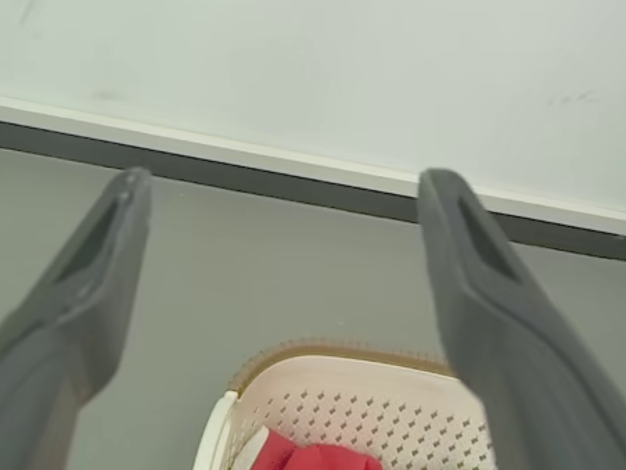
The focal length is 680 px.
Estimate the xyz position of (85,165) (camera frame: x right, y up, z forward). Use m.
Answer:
(-0.264, 0.080, 0.764)

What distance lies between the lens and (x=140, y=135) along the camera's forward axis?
2.406ft

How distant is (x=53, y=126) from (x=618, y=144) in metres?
0.621

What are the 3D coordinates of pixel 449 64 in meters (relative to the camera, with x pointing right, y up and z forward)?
(0.139, 0.174, 0.680)

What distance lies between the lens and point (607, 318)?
777 mm

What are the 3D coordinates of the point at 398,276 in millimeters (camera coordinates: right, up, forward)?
(93, -44, 752)

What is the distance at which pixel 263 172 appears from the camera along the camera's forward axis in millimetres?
774

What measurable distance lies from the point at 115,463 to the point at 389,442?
0.710ft

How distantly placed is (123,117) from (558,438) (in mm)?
716

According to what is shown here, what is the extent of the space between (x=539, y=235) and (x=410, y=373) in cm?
39.1

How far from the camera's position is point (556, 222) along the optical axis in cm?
79.3

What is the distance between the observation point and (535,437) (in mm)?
80

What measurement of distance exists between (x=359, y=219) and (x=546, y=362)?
2.357 ft

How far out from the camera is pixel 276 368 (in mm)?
478

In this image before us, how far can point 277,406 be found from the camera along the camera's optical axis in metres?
0.515

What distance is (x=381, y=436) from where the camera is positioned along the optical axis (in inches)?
21.41

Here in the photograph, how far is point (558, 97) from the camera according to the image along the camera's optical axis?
0.703m

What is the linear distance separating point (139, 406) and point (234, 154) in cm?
29.5
